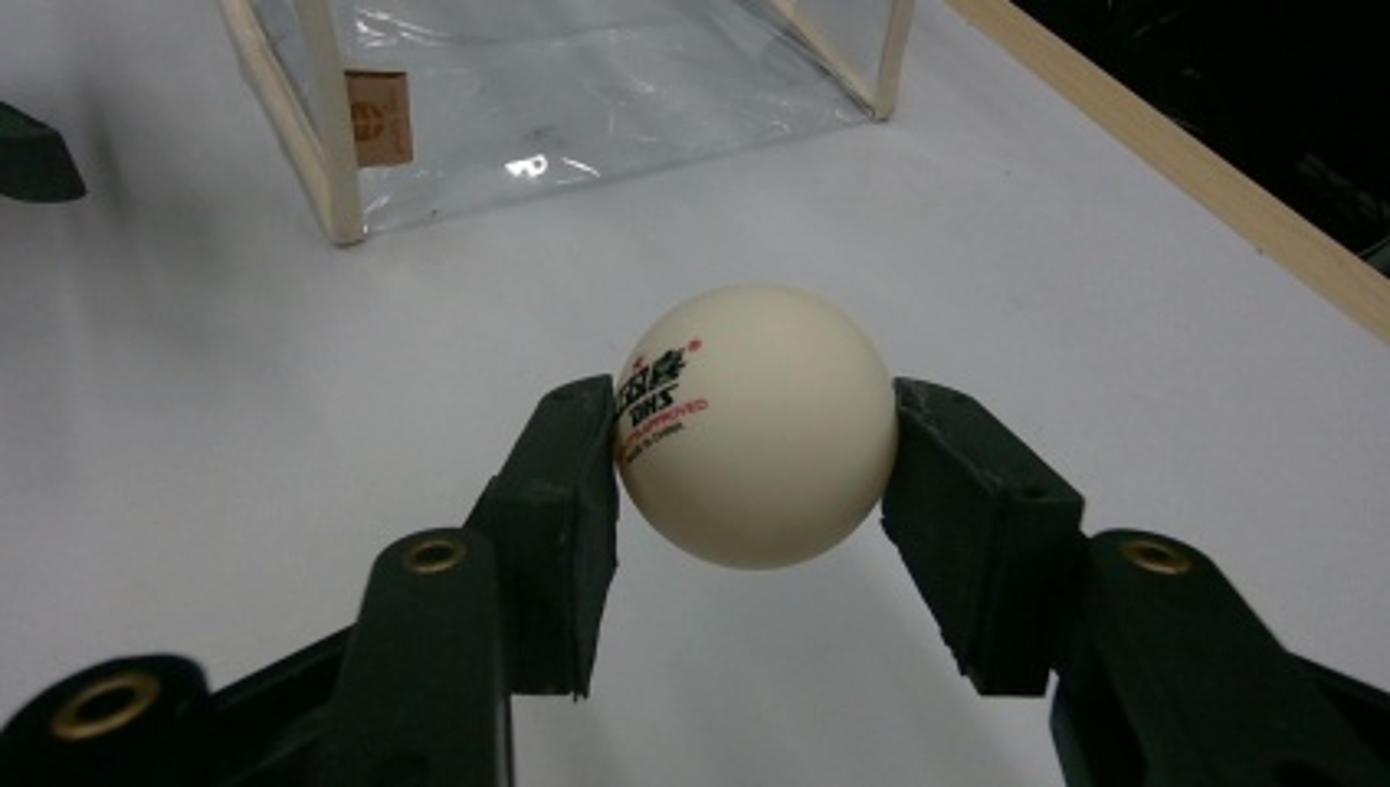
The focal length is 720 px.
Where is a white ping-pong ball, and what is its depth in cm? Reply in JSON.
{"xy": [755, 450], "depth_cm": 7.1}
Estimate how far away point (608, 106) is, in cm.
30.8
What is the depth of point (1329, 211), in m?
1.46
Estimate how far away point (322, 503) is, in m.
0.19
